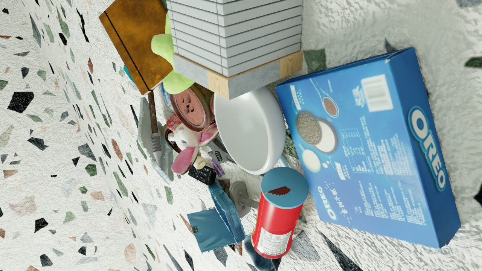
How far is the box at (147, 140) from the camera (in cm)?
96.4
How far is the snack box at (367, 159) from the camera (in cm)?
47.3
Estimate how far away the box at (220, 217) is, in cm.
84.7
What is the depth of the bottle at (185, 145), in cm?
95.2
